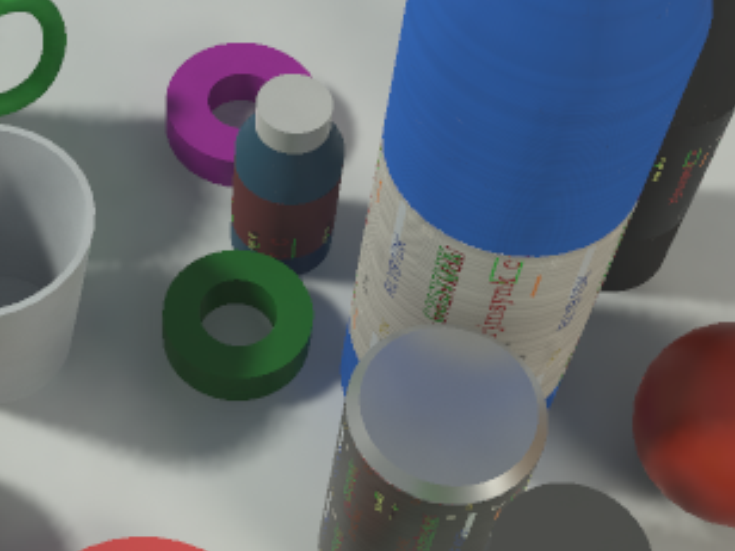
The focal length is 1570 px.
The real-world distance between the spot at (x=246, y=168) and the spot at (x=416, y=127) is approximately 155mm.
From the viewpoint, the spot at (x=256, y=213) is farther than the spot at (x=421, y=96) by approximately 169mm.
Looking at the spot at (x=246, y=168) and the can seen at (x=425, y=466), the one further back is the spot at (x=246, y=168).
